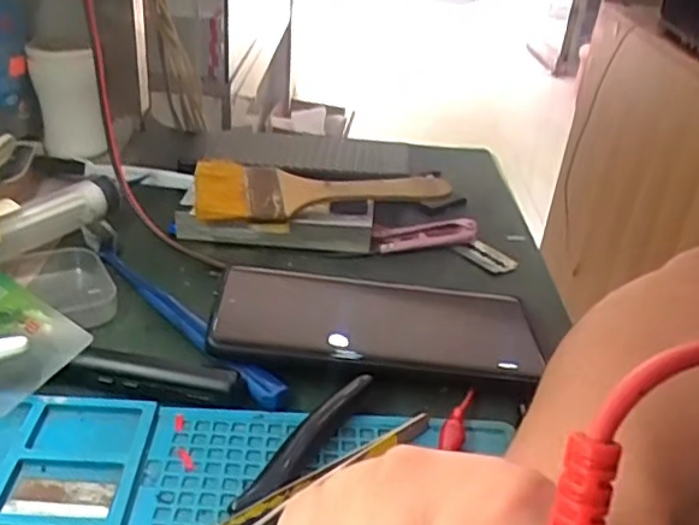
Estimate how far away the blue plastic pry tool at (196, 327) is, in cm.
36.3
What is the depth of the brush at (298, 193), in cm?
43.8
